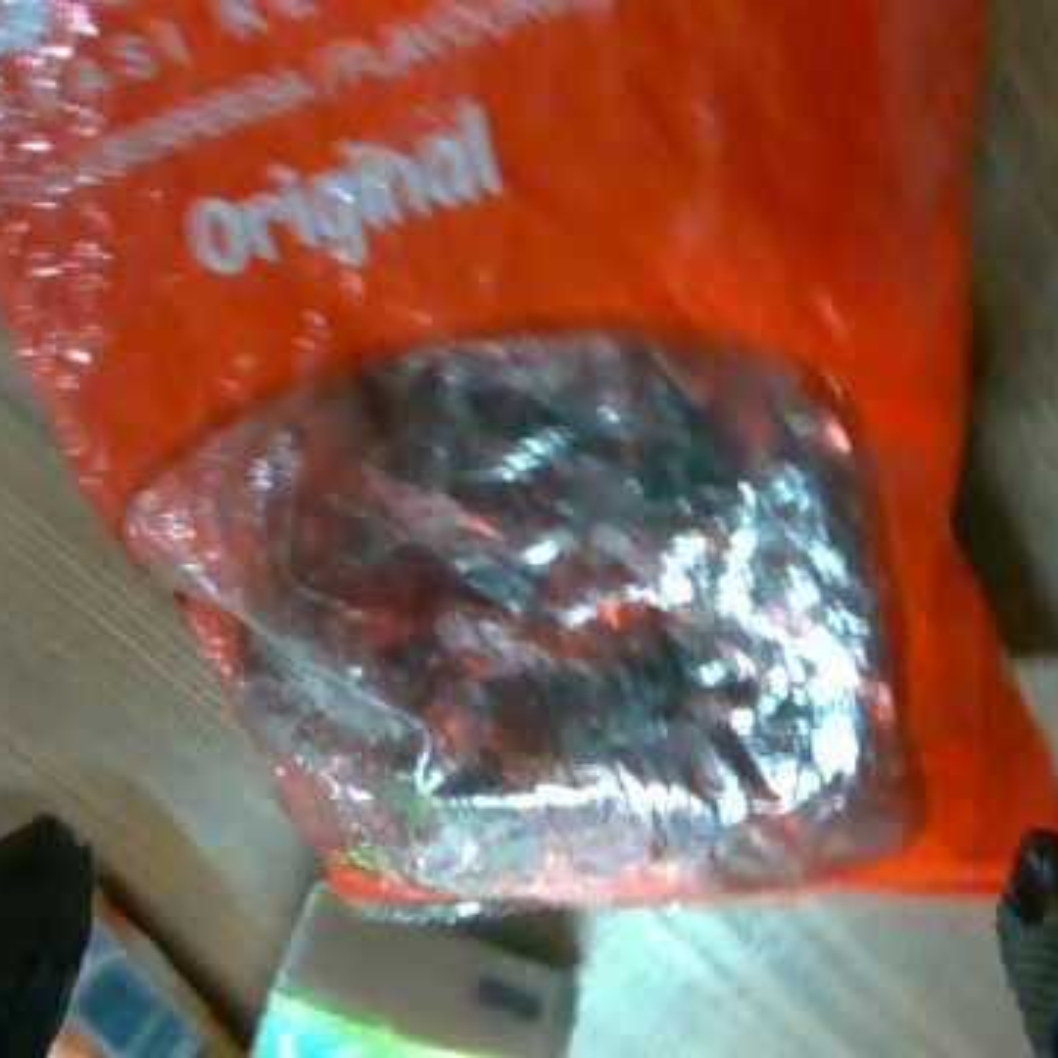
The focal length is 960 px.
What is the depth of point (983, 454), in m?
0.117
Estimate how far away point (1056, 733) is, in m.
0.135
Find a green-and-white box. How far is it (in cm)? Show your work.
Position in the image: (407, 994)
Endpoints: (277, 971), (577, 971)
Size in pixels = 577 - 277 = 300 px
Real size ≈ 5.6 cm
Depth = focal length * real size / size in pixels = 960 * 5.6 / 300 = 17.9 cm
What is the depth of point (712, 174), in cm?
8.3
